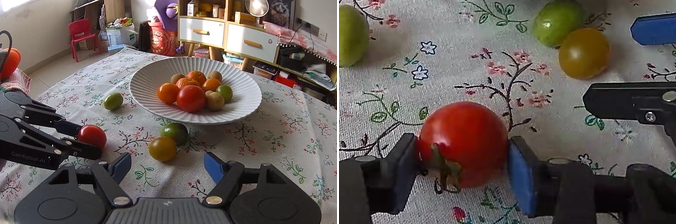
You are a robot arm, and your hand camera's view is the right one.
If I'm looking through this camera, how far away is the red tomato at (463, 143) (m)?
The red tomato at (463, 143) sits about 0.133 m away.
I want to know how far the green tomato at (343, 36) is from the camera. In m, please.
Estimated at 0.181 m.
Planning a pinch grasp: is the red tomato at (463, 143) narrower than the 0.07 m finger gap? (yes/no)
yes
